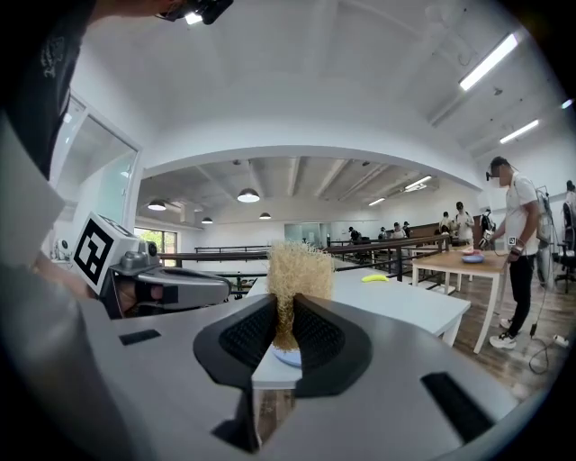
Question: Work out how far the spot at column 364, row 152 is from the spot at column 177, row 154. Give it in meters. Roughly is fine.
Answer: about 2.5 m

Question: What's the straight distance from the spot at column 277, row 219 over to the spot at column 346, row 206 (meters)? Roughly is fine.
Answer: about 3.4 m

Question: The spot at column 388, row 194 or the spot at column 346, row 226, which one's closer?
Answer: the spot at column 388, row 194

Question: Looking at this photo, is the spot at column 320, row 217 or the spot at column 364, row 152 farther from where the picture was taken?
Answer: the spot at column 320, row 217

Question: What distance is there between the spot at column 320, row 217 and the spot at column 388, row 194 (meters)? Roughly is fine.
Answer: about 3.2 m

Question: Give me the depth of the spot at column 277, row 219. Give it in meters. Roughly is fine.
Answer: about 6.2 m

